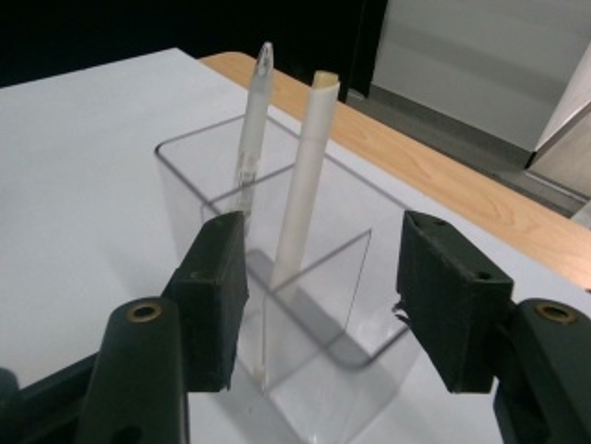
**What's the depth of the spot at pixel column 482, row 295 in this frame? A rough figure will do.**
About 3 in.

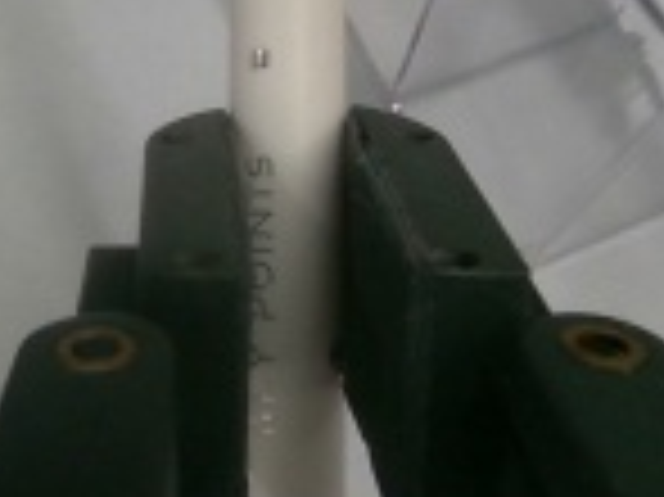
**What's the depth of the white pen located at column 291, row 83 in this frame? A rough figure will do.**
About 4 in.

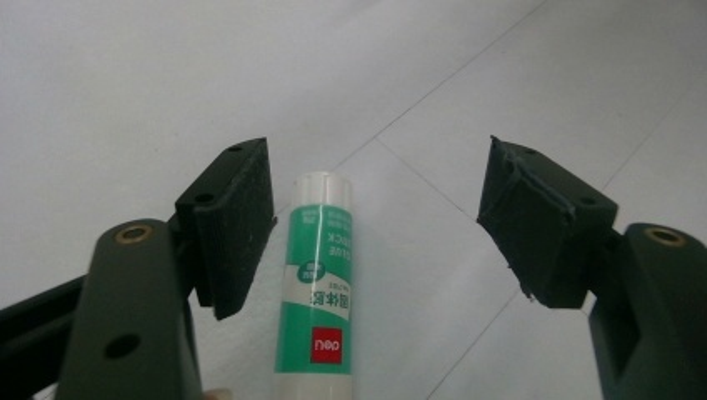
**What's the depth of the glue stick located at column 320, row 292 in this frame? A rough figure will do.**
About 5 in.

